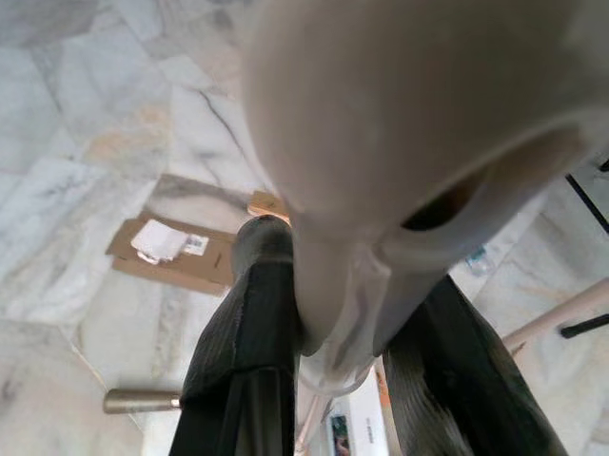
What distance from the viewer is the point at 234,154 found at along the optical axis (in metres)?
0.979

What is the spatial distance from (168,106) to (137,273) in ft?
1.608

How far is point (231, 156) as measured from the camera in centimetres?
97.5

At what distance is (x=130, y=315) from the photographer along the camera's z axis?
2.491 ft

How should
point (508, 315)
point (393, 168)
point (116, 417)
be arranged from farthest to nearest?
point (508, 315)
point (116, 417)
point (393, 168)

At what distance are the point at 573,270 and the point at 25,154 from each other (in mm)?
1343

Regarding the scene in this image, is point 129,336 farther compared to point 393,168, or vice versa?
point 129,336

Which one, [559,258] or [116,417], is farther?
[559,258]

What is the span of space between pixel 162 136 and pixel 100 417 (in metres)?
0.651

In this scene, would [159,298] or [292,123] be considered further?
[159,298]

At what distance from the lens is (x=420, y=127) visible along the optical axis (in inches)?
2.11

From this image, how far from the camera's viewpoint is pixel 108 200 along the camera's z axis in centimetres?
88.4

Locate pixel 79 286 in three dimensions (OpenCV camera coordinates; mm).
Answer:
(-462, 123, 782)

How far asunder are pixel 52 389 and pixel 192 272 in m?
0.314

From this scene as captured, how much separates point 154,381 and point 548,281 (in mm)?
872

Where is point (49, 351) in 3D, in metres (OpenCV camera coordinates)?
(-0.480, 0.234, 0.717)

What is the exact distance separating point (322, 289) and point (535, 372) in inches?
35.84

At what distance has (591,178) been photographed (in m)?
1.089

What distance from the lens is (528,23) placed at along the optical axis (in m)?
0.055

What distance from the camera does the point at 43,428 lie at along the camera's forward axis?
2.148 feet

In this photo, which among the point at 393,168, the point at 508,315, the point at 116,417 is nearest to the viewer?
the point at 393,168

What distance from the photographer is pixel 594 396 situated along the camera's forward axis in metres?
0.782

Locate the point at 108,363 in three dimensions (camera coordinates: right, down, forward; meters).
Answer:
(-0.368, 0.256, 0.713)
